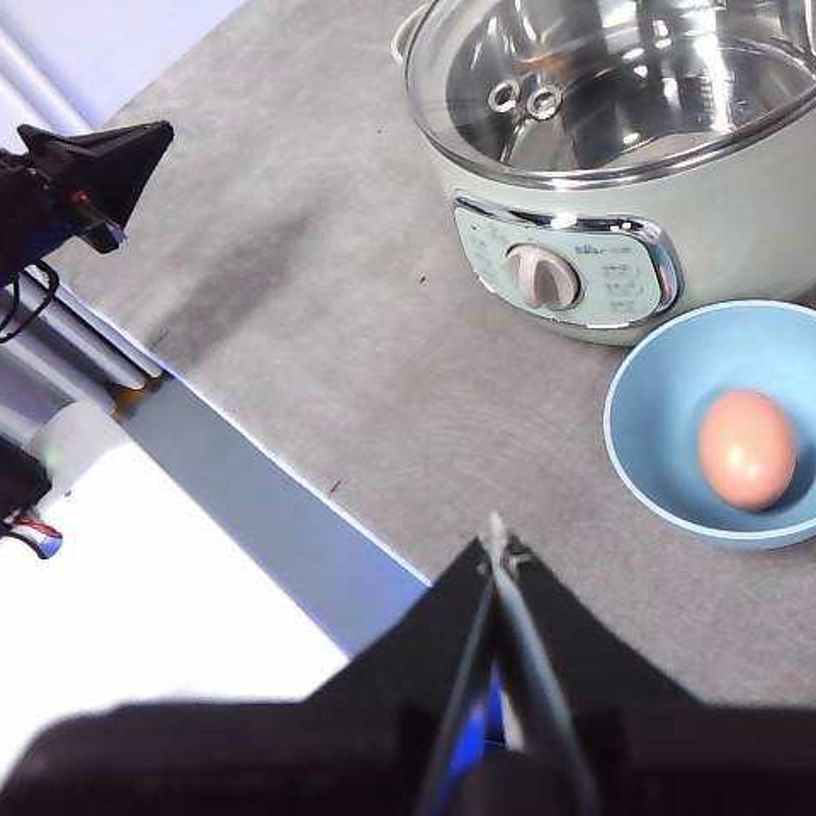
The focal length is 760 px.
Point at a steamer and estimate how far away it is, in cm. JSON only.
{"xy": [757, 203], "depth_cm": 33.2}
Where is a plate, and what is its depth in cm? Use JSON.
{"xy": [638, 408], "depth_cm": 37.0}
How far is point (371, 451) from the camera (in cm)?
45.3
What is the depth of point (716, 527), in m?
0.343
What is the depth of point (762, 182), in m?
0.324
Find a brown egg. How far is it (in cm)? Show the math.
Pixel: (747, 447)
Endpoints: (747, 390), (747, 509)
Apparent size = 509 - 390 = 119 px
Physical size ~ 5.6 cm
Distance from the camera = focal length * physical size / apparent size = 760 * 5.6 / 119 = 35.8 cm
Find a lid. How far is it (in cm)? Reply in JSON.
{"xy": [621, 70], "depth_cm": 47.1}
